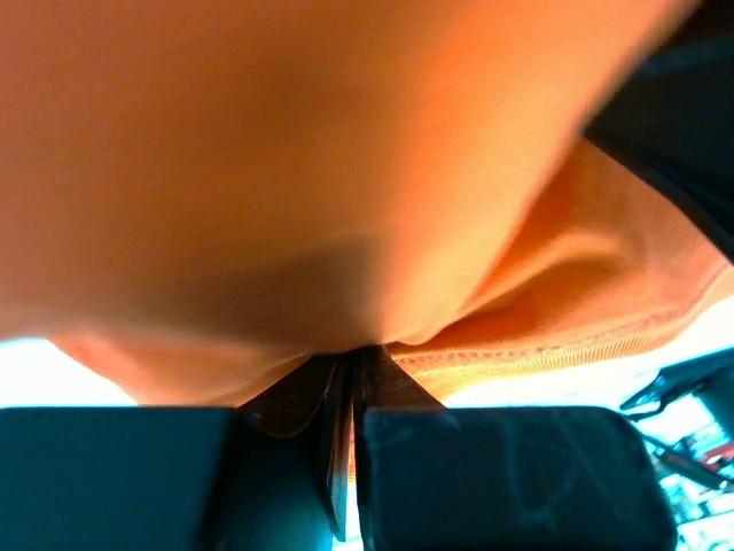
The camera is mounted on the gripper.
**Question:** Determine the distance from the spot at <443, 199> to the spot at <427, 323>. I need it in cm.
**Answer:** Roughly 4.4 cm

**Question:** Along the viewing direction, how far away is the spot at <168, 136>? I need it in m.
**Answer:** Roughly 0.074 m

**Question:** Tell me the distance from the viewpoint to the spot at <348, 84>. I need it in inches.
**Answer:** Roughly 2.8 in

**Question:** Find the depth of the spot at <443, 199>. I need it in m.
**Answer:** Roughly 0.096 m

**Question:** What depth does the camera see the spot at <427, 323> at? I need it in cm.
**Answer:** Roughly 12.9 cm

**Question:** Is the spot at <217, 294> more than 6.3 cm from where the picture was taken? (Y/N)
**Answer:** Y

